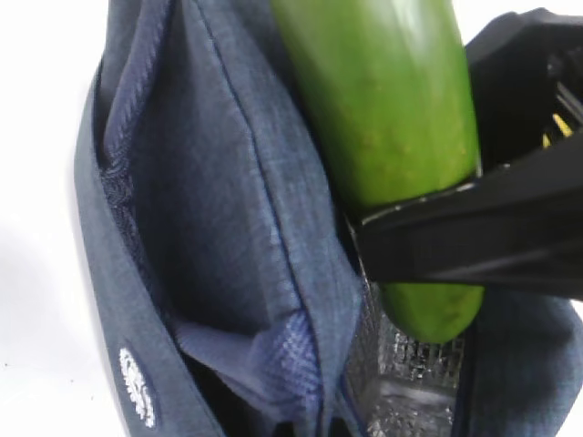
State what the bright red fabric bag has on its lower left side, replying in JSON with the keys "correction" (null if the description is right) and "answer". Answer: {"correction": "The fabric bag is dark blue, not bright red.", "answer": "a white emblem"}
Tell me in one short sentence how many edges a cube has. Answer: A cube has twelve edges.
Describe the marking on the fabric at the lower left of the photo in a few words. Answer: A white embroidered oval emblem
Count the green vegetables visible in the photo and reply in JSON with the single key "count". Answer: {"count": 1}
distance camera the spot at pixel (391,110)
Round it. Answer: 7 cm
The spot at pixel (398,170) closer than 3.4 cm to the lens? Yes or no? Answer: no
What's the depth of the cucumber at (382,101) in this frame? Round it. Answer: 7 cm
How far is it from the cucumber at (382,101) over to the spot at pixel (383,25)? Round it. Answer: 1 cm
